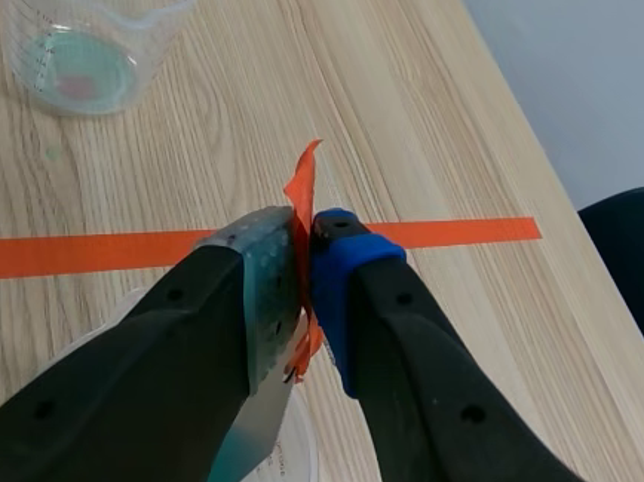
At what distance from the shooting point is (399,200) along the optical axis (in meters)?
0.39

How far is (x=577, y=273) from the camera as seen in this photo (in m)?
0.44

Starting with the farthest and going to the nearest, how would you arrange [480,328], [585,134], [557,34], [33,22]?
[585,134], [557,34], [480,328], [33,22]

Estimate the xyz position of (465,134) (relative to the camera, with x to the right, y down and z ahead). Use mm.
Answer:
(118, -88, 469)

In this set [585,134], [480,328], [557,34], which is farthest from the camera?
[585,134]

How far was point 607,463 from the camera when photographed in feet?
1.18

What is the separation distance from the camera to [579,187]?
3.564 feet

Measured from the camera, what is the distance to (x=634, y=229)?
0.49 metres

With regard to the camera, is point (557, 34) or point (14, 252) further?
point (557, 34)

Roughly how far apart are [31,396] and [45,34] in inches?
9.49

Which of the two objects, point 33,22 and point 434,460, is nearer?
point 434,460

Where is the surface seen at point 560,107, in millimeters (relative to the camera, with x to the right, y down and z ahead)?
(412, -231, 971)

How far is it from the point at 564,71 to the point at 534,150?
0.50 metres

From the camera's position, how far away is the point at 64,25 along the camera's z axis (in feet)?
0.84

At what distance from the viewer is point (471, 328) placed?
36.5 cm

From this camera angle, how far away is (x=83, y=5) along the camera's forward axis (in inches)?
9.57

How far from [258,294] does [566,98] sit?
0.98 m

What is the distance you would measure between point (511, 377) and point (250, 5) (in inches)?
12.60

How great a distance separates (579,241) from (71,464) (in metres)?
0.47

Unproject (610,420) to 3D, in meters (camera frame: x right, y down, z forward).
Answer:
(0.194, 0.121, 0.380)

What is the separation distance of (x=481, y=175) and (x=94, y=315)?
0.998 ft

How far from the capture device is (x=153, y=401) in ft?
0.26

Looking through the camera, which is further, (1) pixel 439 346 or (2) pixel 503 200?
(2) pixel 503 200
